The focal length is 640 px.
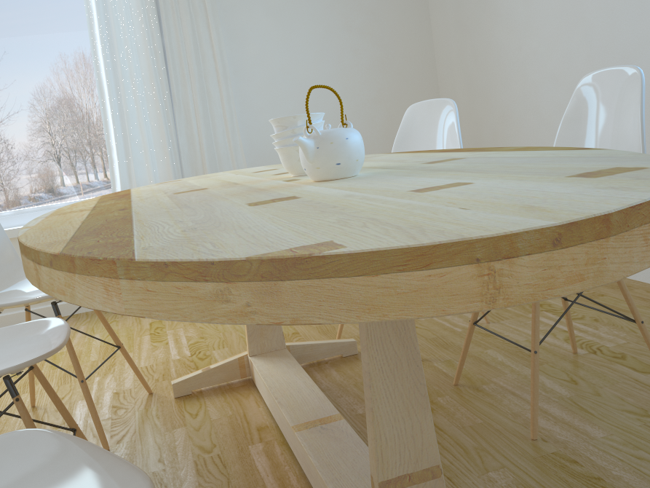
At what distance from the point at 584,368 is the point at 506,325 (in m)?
0.49

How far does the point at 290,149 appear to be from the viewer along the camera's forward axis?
5.42 feet

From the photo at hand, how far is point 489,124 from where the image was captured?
146 inches

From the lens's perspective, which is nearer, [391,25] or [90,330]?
[90,330]

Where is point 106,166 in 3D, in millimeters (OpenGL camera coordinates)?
(-1286, 456, -3743)

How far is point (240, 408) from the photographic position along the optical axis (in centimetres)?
210

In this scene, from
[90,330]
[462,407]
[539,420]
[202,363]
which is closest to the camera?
[539,420]

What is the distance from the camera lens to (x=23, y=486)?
0.81 m

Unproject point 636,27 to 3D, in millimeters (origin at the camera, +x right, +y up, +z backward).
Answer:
(1249, 868, -2548)

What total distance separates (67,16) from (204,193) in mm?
2611

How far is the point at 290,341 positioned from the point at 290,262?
6.98 feet

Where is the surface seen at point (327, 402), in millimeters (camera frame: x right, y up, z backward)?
(7, -435, -1820)

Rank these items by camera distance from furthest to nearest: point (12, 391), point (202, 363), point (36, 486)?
1. point (202, 363)
2. point (12, 391)
3. point (36, 486)

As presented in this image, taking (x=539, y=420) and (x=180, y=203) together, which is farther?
(x=539, y=420)

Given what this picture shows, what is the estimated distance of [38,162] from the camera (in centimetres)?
363

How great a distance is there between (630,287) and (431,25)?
7.14 feet

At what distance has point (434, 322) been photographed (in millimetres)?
2679

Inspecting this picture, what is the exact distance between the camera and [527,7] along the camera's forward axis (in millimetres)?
3164

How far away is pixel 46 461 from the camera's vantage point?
853 mm

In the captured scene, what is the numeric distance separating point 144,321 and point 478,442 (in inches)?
82.8

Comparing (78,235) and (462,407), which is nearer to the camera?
(78,235)

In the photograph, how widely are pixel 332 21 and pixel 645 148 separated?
8.67ft

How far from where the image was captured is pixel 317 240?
0.66m
